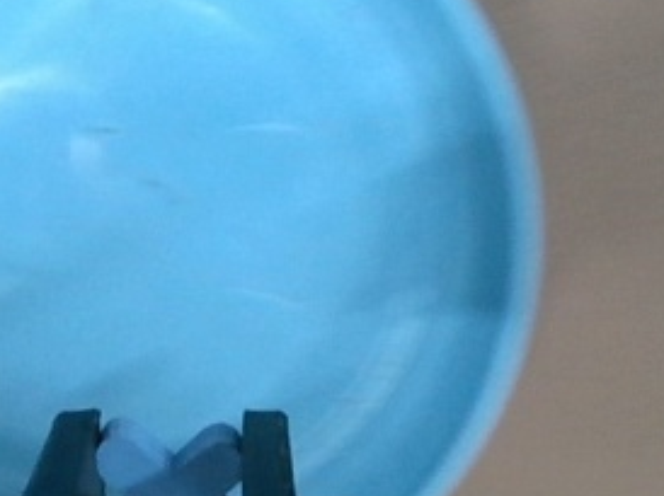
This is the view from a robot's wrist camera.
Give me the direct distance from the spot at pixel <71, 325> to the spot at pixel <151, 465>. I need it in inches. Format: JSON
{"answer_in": 3.1}
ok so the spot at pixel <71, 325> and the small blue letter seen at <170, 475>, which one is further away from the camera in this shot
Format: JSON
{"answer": "spot at pixel <71, 325>"}
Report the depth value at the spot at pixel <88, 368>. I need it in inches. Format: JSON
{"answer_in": 9.1}
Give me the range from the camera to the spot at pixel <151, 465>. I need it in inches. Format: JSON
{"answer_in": 6.2}
